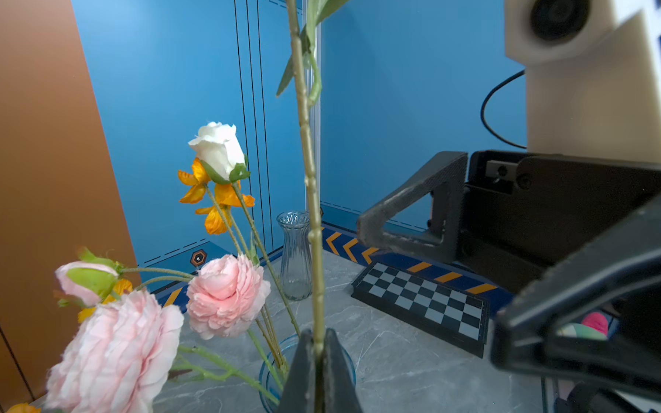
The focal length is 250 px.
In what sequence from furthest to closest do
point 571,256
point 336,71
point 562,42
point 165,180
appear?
point 336,71
point 165,180
point 562,42
point 571,256

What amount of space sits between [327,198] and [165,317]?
0.819m

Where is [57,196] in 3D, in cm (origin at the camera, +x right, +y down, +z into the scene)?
(-48.6, -1.7, 41.7)

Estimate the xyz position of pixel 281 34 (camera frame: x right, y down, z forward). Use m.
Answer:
(-0.151, -0.488, 0.736)

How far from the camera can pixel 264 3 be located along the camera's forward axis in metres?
0.670

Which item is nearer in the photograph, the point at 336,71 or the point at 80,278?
the point at 80,278

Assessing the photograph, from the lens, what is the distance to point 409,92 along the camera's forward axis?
69.5 cm

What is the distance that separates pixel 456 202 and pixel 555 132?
54 mm

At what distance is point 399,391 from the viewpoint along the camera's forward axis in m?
0.479

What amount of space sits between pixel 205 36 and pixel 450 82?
606 mm

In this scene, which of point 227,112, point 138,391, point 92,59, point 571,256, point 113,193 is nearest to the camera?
point 571,256

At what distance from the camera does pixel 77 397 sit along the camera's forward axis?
117mm

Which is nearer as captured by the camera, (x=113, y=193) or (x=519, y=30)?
(x=519, y=30)

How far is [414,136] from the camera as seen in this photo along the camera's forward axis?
0.716 meters

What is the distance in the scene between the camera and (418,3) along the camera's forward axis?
63.0 centimetres

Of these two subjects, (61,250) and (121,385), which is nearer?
(121,385)

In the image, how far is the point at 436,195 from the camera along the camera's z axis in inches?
6.19

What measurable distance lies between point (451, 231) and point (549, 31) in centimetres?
10.0

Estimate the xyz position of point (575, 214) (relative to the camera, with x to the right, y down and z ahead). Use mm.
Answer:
(105, 3, 112)

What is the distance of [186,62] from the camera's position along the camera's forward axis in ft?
1.781

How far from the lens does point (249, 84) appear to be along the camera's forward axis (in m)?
0.684

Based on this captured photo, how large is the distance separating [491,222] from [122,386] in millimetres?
216

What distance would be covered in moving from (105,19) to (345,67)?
1.932ft
